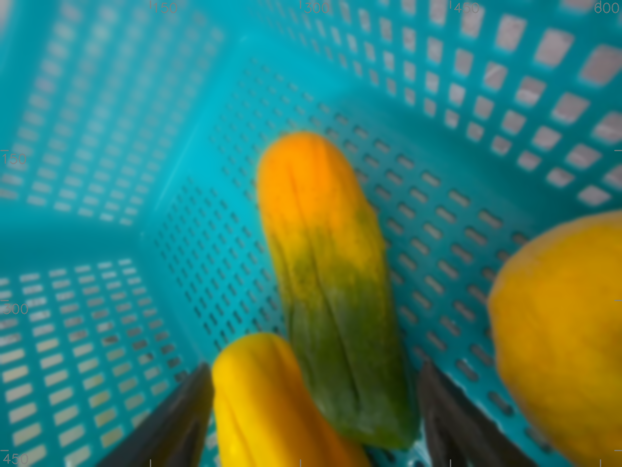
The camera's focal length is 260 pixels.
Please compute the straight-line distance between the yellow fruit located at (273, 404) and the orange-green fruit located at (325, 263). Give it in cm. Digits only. 6.0
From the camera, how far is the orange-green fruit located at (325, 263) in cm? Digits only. 10.3
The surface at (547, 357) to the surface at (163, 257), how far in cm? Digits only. 24.3
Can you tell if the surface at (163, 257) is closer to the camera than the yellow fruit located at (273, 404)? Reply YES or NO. NO
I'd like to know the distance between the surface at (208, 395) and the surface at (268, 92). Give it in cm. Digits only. 16.9
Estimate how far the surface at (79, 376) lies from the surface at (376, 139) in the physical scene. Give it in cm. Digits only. 20.8
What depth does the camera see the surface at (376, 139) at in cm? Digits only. 14.0
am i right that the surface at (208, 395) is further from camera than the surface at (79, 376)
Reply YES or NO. NO
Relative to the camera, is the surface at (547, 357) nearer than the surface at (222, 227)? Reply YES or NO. YES
